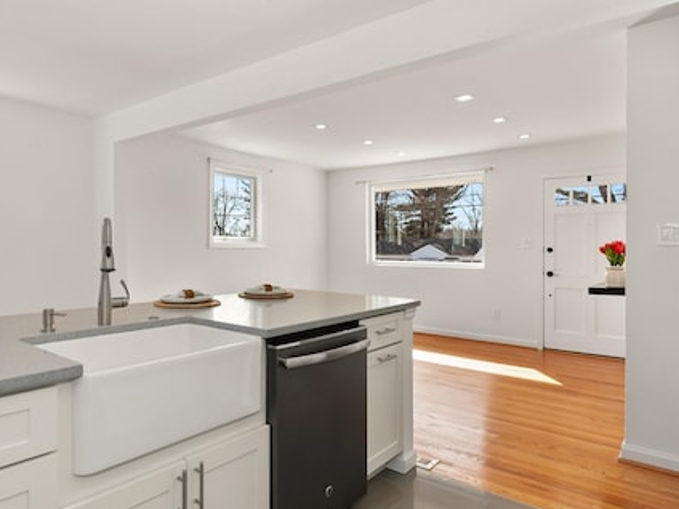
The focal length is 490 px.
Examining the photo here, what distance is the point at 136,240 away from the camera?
4.81 meters

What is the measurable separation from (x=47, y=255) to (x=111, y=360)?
2.88m

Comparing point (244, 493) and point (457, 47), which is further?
point (457, 47)

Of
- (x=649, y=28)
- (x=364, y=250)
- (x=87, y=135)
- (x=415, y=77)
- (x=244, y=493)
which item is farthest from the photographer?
(x=364, y=250)

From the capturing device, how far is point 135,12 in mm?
2557

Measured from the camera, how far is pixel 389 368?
259 centimetres

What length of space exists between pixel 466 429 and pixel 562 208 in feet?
11.8

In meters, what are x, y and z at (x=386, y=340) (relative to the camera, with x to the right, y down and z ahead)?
(0.22, 0.43, 2.55)

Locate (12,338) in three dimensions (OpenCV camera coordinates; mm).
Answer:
(-1098, 283, 1510)

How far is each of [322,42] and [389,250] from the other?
4.79m

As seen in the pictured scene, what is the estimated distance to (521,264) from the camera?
251 inches

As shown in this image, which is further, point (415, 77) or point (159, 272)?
point (159, 272)

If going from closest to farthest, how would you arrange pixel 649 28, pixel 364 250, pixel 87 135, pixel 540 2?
pixel 540 2, pixel 649 28, pixel 87 135, pixel 364 250

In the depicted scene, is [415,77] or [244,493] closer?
[244,493]

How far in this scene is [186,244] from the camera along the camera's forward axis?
17.7 ft

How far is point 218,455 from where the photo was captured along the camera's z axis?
157 cm

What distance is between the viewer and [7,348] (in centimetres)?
137

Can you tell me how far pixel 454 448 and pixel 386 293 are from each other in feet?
13.8

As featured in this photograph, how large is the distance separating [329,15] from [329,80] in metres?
0.38

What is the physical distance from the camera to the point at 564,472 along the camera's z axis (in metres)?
2.83

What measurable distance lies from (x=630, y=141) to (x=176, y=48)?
2.74 m

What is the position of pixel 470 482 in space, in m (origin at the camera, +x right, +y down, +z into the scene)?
(0.65, 1.17, 2.64)

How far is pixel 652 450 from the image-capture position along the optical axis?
2.95 meters
